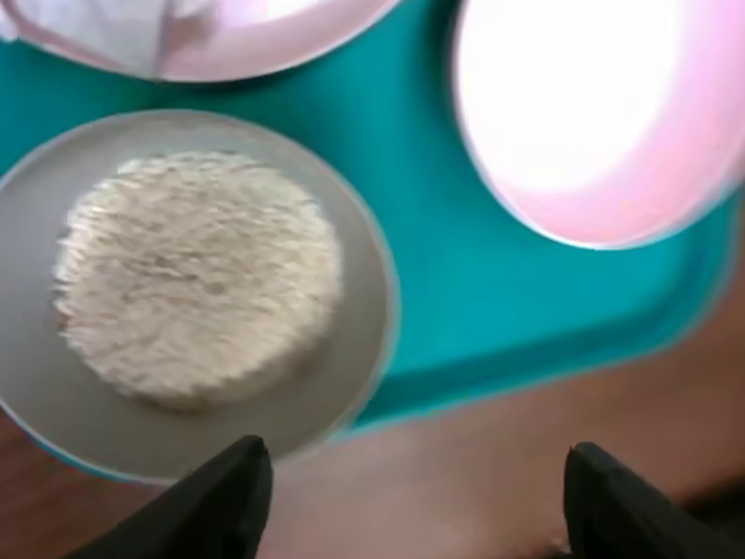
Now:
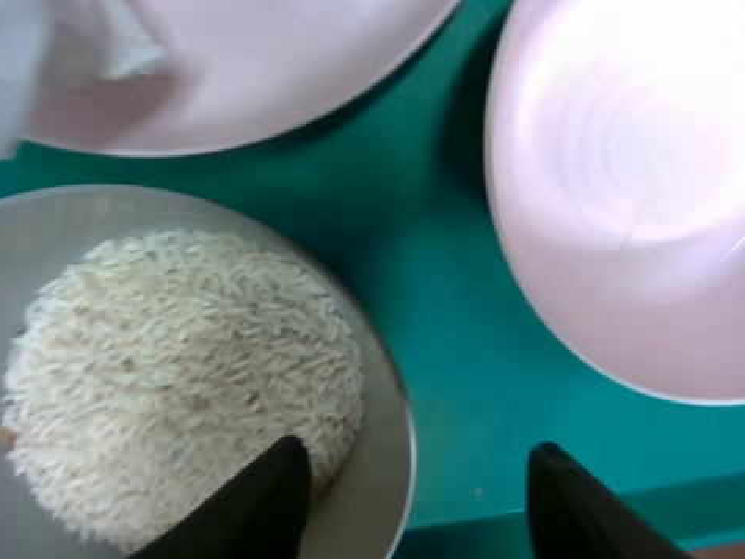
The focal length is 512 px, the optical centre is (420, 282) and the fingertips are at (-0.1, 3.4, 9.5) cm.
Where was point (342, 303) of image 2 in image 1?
[327, 205]
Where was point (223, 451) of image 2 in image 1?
[239, 324]
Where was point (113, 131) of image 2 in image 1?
[154, 60]
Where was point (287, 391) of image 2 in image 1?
[284, 278]
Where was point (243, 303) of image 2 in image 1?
[248, 210]
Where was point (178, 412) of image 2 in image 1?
[201, 296]
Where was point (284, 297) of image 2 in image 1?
[280, 204]
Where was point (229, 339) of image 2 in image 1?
[239, 238]
